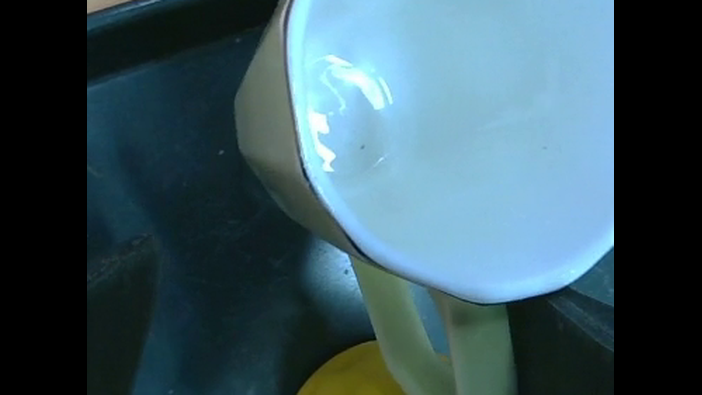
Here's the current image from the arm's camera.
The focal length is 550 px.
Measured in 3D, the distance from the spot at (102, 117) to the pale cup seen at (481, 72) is 0.126 m.
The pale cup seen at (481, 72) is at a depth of 0.122 m.
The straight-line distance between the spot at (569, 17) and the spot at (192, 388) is 0.168 m.
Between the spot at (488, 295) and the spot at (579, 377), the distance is 0.020 m.
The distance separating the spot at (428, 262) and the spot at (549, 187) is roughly 0.033 m.
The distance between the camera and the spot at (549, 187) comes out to 0.113 m.
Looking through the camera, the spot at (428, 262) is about 0.099 m away.
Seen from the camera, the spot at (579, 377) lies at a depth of 0.095 m.
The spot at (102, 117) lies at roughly 0.180 m from the camera.
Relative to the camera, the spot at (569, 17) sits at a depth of 0.110 m.
